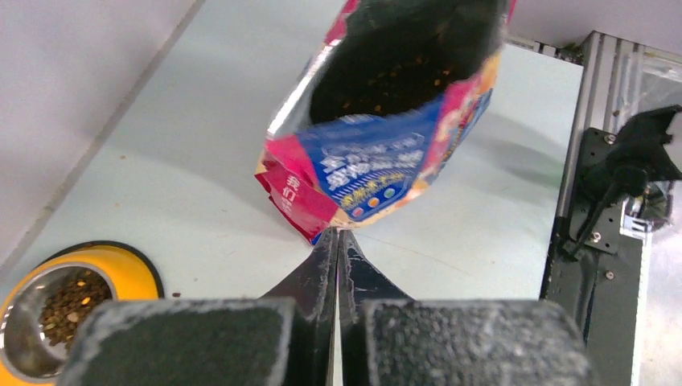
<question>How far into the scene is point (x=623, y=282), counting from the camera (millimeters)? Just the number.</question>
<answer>478</answer>
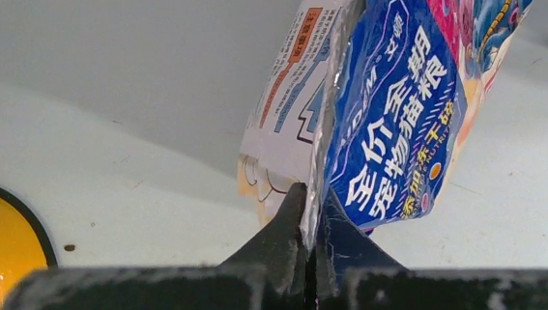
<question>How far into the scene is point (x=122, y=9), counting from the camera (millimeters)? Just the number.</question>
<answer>443</answer>
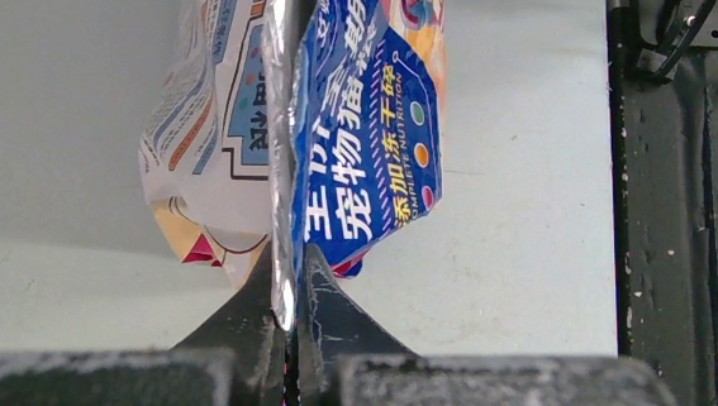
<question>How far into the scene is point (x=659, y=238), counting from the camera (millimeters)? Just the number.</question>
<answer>411</answer>
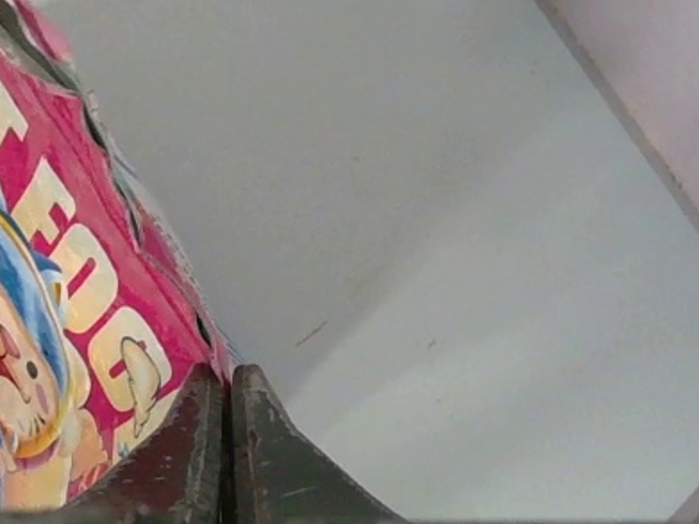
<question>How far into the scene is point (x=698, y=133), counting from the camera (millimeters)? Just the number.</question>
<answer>623</answer>
